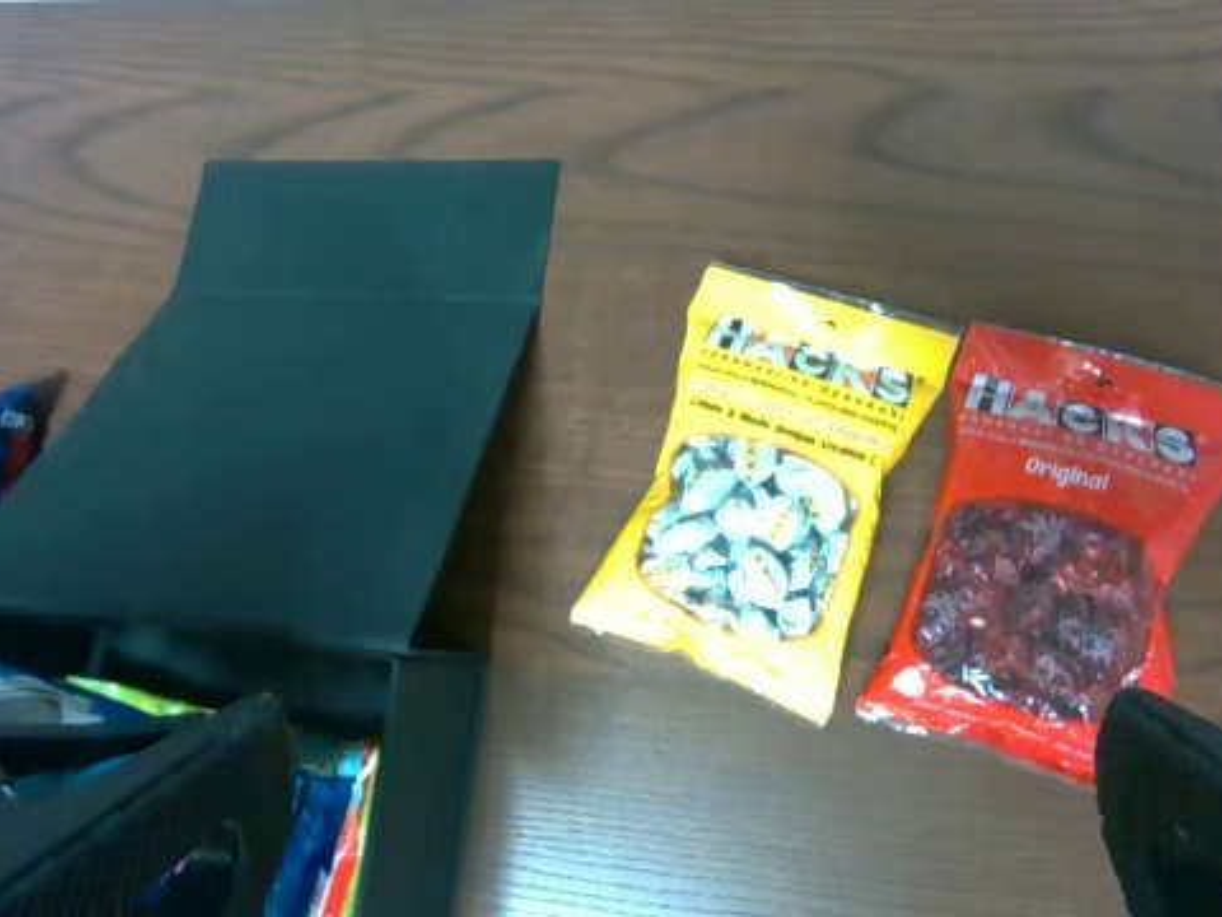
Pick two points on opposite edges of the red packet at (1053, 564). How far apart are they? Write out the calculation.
True size: about 16.3 cm
Opposite edges: (1000, 750), (1114, 353)
Size in pixels = sqrt((1114 - 1000)^2 + (750 - 353)^2) = 413 px
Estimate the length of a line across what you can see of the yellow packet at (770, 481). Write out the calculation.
True size: about 16.8 cm
Opposite edges: (700, 666), (842, 295)
Size in pixels = sqrt((842 - 700)^2 + (666 - 295)^2) = 397 px
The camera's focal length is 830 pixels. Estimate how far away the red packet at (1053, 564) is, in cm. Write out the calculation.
Depth = focal length * true size / size in pixels = 830 * 16.3 / 413 = 32.8 cm
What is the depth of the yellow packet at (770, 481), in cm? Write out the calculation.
Depth = focal length * true size / size in pixels = 830 * 16.8 / 397 = 35.1 cm
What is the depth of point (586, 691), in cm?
35.4
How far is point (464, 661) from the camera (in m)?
0.340
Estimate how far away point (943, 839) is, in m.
0.322
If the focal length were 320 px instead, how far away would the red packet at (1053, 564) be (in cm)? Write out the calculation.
Depth = focal length * true size / size in pixels = 320 * 16.3 / 413 = 12.6 cm
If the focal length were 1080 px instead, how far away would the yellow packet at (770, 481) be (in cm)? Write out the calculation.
Depth = focal length * true size / size in pixels = 1080 * 16.8 / 397 = 45.7 cm
